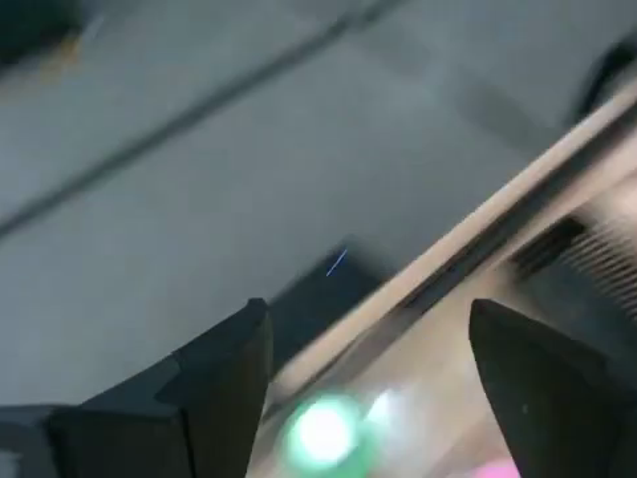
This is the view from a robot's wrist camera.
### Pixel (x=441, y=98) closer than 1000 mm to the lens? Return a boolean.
false

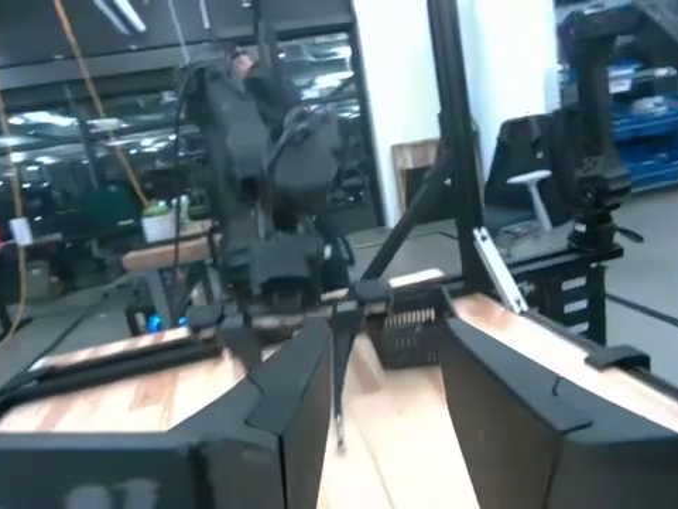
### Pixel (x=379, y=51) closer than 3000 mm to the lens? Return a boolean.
false

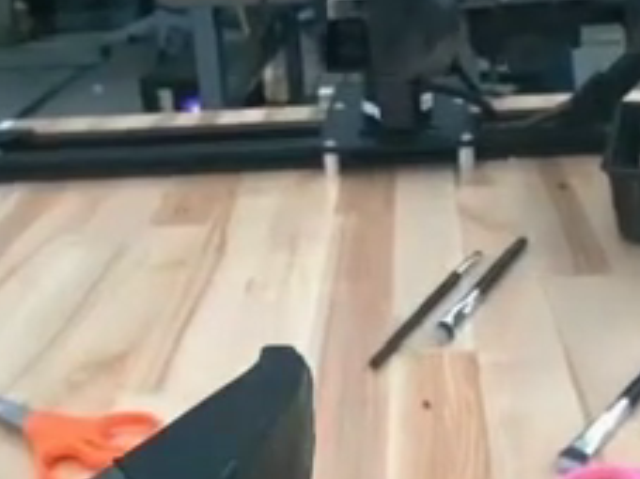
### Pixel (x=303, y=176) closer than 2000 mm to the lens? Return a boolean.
true

